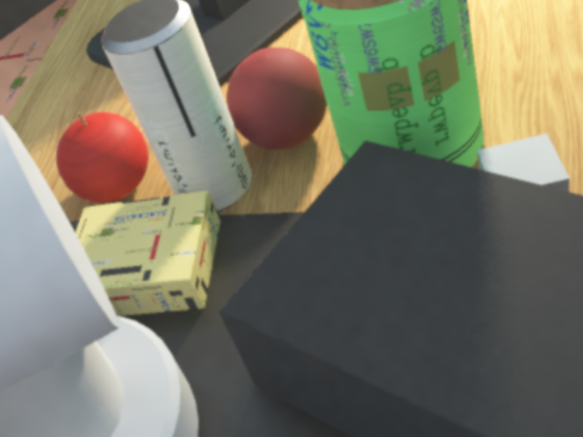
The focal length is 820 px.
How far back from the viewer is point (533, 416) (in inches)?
12.12

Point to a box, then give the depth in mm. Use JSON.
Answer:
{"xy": [152, 250], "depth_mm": 474}

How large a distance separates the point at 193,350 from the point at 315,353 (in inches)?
4.68

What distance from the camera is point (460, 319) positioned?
345 mm

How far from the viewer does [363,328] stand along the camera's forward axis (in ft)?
1.160

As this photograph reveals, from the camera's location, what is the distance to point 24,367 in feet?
1.010

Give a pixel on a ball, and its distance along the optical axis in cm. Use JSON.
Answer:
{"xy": [276, 99], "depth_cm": 50.6}

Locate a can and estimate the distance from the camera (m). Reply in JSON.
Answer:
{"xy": [177, 99], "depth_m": 0.458}

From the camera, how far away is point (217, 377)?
432 millimetres

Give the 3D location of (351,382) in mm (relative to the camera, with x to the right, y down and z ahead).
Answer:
(25, 68, 345)

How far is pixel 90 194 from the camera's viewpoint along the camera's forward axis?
53.3 cm

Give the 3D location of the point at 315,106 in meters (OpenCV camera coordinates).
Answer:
(0.015, -0.071, 0.518)

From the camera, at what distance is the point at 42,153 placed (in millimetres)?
626

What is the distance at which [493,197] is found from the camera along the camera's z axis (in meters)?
0.389
